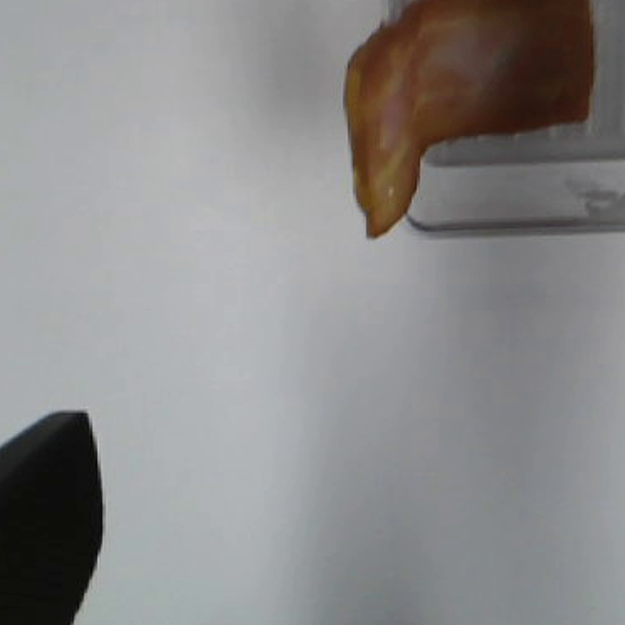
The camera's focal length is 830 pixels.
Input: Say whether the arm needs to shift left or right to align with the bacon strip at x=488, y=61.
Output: The bacon strip at x=488, y=61? right.
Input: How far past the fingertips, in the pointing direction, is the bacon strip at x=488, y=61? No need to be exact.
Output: That'd be 0.14 m.
